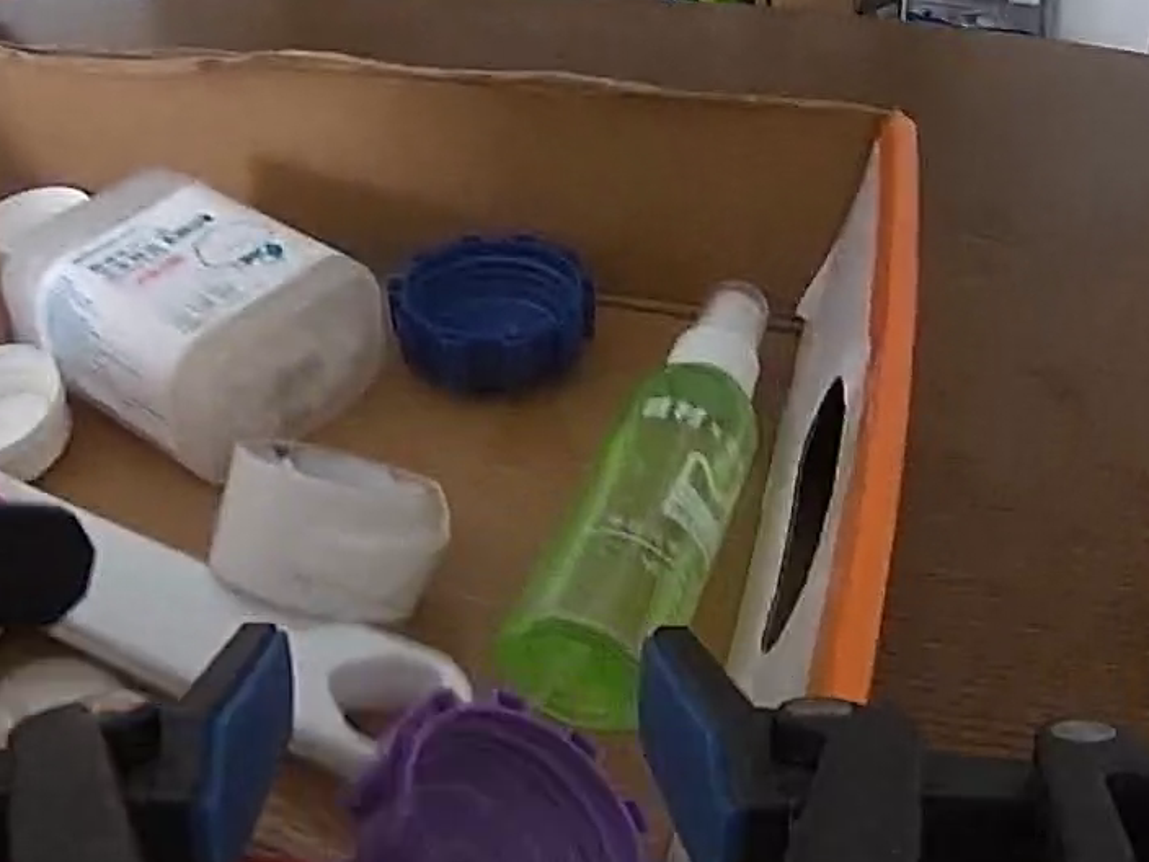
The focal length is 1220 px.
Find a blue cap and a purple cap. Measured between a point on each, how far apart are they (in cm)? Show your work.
Blue cap: pixel (487, 317), depth: about 31.3 cm
Purple cap: pixel (532, 818), depth: about 14.6 cm
Offset across the image: about 7.0 cm
Depth offset = 31.3 - 14.6 = 16.7 cm
Distance = sqrt(offset across the image^2 + depth offset^2) = sqrt(7.0^2 + 16.7^2) = 18.1 cm
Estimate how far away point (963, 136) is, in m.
0.429
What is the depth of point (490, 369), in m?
0.302
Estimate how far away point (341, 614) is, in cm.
22.8
